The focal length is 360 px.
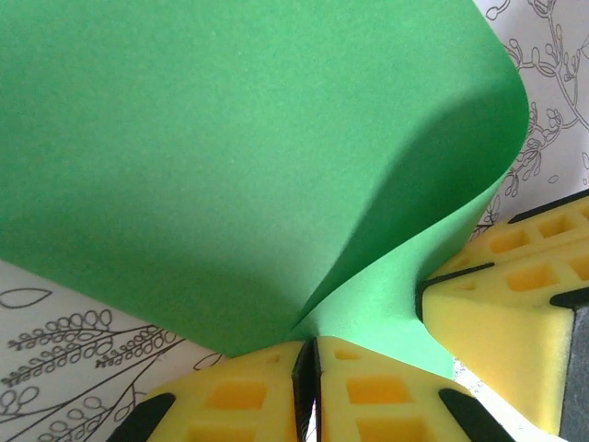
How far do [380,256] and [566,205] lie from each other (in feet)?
0.19

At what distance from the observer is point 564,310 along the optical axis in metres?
0.07

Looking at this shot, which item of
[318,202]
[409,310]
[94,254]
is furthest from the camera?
[409,310]

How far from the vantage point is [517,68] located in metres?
0.11

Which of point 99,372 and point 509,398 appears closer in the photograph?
point 99,372

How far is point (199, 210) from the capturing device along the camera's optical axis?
0.224 ft

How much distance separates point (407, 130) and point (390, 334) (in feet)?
0.19

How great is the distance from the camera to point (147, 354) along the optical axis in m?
0.07

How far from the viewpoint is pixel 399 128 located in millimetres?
90

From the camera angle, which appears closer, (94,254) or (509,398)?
(94,254)

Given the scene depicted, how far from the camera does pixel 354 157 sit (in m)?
0.09

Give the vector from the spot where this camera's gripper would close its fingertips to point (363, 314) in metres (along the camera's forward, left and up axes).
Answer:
(0.004, -0.016, 0.009)

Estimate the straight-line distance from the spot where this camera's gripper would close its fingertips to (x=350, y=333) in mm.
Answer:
14

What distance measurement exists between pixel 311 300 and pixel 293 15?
63 mm

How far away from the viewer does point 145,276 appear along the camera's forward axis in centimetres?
6.6

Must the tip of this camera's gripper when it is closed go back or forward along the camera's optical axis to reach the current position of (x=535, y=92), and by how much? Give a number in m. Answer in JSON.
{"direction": "forward", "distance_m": 0.023}

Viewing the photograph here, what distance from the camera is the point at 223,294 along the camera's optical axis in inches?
2.96

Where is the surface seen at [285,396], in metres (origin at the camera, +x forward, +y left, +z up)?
(0.062, 0.002, -0.030)

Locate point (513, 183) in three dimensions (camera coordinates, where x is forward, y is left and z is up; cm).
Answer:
(12.2, -7.4, 1.3)

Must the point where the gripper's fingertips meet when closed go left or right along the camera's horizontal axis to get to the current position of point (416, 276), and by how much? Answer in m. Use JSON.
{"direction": "right", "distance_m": 0.033}

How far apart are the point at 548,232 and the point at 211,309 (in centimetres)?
9.6

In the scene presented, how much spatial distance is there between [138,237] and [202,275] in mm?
15

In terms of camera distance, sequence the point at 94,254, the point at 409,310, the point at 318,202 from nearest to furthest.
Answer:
the point at 94,254 < the point at 318,202 < the point at 409,310

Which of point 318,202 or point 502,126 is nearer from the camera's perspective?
point 318,202

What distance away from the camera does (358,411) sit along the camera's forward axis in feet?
0.19

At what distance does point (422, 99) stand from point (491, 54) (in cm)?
2.9

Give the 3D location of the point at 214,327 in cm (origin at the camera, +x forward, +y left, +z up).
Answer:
(7.6, 1.8, -2.3)
